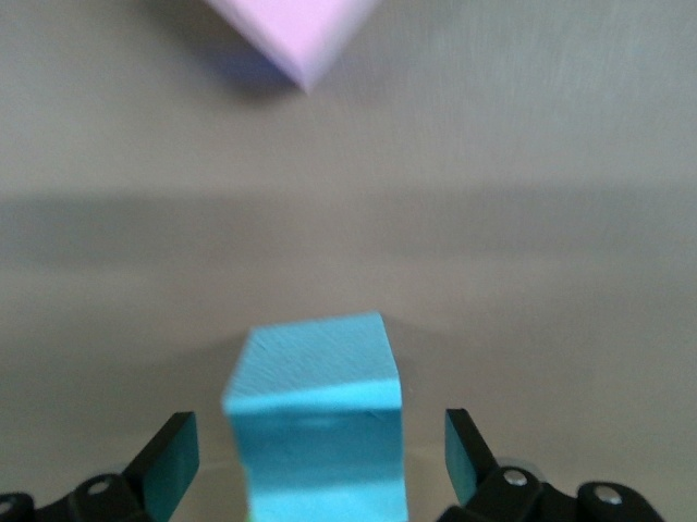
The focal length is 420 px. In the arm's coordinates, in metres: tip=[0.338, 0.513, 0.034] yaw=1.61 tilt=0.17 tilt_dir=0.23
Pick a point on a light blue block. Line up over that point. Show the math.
Light blue block: pixel (316, 407)
Where the gripper would land: (323, 415)
Error right in the picture ≈ -0.001 m
Error up in the picture ≈ 0.024 m
Picture right, in the arm's axes = (cos(yaw), sin(yaw)) = (cos(1.61), sin(1.61)) = (-0.039, 0.999)
Picture up, in the arm's axes = (-sin(yaw), cos(yaw)) = (-0.999, -0.039)
Move = error right * picture right + error up * picture up = -0.001 * (-0.039, 0.999) + 0.024 * (-0.999, -0.039) = (-0.024, -0.002) m
Target = tip + move = (0.338, 0.513) + (-0.024, -0.002) = (0.314, 0.511) m
Distance to move = sqrt((-0.024)^2 + (-0.002)^2) = 0.024 m
Lined up to begin with (within 0.02 m)? 0.024 >= 0.02, so no
